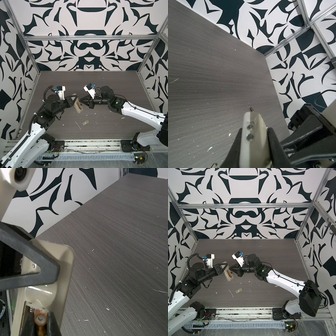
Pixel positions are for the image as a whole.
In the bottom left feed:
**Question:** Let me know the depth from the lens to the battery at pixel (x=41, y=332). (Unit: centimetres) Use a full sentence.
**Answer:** The battery at pixel (x=41, y=332) is at a depth of 7.9 cm.

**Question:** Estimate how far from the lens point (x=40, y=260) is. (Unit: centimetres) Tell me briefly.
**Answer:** Point (x=40, y=260) sits 9.5 cm from the camera.

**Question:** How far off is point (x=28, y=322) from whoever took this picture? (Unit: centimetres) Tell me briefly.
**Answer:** Point (x=28, y=322) sits 7.3 cm from the camera.

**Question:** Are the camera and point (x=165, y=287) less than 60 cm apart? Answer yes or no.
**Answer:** Yes

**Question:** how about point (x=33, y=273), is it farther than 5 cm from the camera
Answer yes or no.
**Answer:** Yes

